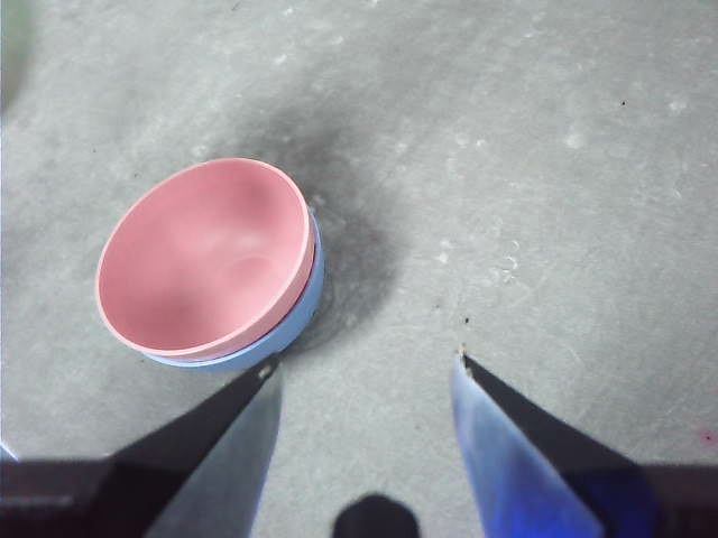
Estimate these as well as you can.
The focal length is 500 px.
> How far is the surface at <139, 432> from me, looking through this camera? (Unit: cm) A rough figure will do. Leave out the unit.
38
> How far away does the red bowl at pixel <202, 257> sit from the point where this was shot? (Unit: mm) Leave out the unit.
408
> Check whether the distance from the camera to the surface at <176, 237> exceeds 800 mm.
no
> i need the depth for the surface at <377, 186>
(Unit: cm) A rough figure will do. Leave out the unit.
44
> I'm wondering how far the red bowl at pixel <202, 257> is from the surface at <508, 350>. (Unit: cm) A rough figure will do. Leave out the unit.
25
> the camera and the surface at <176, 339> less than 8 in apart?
no
